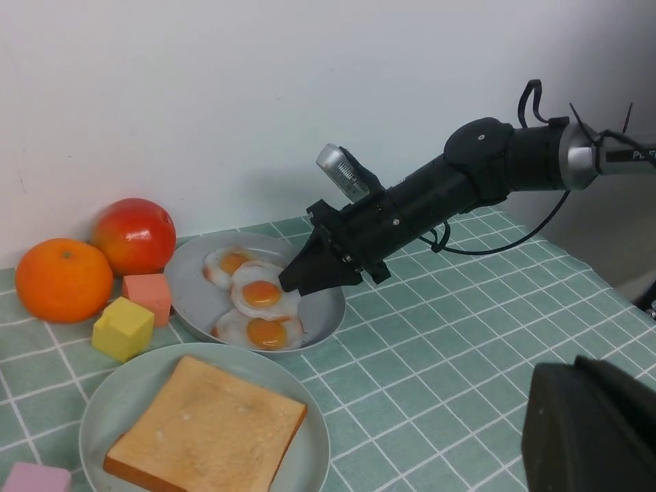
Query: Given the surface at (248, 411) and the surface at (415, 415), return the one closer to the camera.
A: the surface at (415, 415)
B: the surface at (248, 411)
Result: B
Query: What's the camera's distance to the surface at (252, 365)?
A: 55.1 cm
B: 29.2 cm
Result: A
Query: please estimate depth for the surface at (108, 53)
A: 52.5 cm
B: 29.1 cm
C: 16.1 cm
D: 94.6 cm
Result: A
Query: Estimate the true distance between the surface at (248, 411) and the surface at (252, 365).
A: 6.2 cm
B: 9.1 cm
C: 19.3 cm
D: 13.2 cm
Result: A
